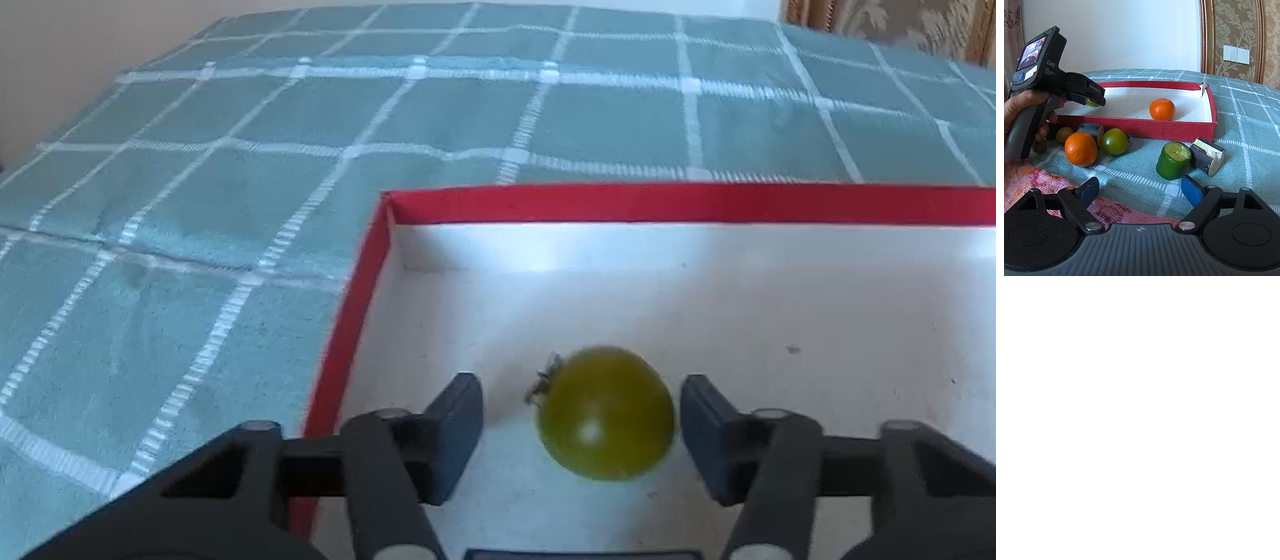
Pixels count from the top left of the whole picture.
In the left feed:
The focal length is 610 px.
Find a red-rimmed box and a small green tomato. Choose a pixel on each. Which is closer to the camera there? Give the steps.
Red-rimmed box: at (722, 195), depth: about 22.0 cm
Small green tomato: at (606, 411), depth: about 13.4 cm
Compare the depths: 13.4 < 22.0
Closer: small green tomato
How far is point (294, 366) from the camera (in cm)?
18.6
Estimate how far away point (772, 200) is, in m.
0.223
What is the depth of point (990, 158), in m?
0.332
